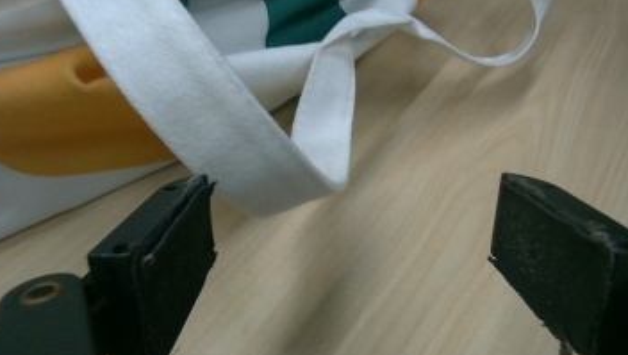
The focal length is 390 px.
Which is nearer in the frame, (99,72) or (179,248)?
(179,248)

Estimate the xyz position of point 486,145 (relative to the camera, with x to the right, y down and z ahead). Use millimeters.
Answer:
(95, -18, 211)

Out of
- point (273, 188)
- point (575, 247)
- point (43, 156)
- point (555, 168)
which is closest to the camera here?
point (575, 247)

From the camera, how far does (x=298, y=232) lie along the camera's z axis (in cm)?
17.7

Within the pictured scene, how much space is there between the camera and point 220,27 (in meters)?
0.165

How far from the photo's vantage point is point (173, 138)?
0.095 m

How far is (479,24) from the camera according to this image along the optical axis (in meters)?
0.283

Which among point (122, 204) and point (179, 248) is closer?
point (179, 248)

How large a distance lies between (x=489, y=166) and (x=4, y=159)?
0.215 metres

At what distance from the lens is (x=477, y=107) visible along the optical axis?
22.9cm

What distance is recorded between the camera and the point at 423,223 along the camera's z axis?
0.181 metres

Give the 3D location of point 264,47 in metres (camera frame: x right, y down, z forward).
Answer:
(-0.022, -0.060, 0.176)

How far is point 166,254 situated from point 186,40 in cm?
5.0

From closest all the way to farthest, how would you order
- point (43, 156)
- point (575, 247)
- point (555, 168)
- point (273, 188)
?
point (575, 247) < point (273, 188) < point (43, 156) < point (555, 168)

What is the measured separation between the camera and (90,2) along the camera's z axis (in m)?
0.095

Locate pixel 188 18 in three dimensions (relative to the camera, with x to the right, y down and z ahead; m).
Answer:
(-0.030, -0.038, 0.091)

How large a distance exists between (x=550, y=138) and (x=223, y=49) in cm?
18.3

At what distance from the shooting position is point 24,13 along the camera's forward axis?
5.20 inches

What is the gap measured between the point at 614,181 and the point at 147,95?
225 millimetres

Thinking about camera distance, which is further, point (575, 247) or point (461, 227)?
point (461, 227)

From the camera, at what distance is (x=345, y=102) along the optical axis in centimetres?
15.8

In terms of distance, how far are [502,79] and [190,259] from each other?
9.20 inches

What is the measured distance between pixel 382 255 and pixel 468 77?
142 millimetres
